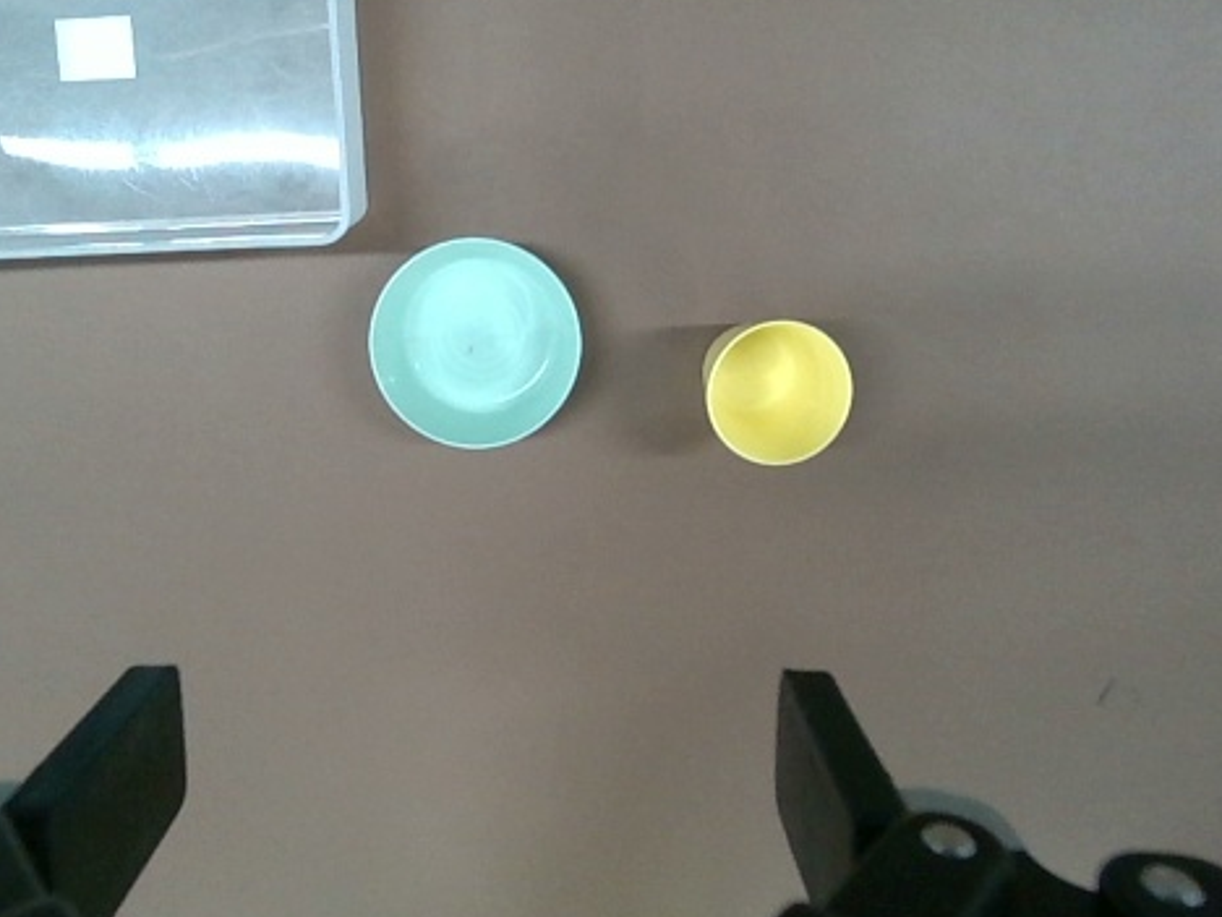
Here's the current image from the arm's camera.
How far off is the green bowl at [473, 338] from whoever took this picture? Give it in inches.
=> ~24.2in
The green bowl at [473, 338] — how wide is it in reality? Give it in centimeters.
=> ~12.2cm
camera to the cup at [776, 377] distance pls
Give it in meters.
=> ~0.599m
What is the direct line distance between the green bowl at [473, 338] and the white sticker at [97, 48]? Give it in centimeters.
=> ~28.0cm
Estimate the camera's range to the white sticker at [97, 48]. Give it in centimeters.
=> ~59.4cm
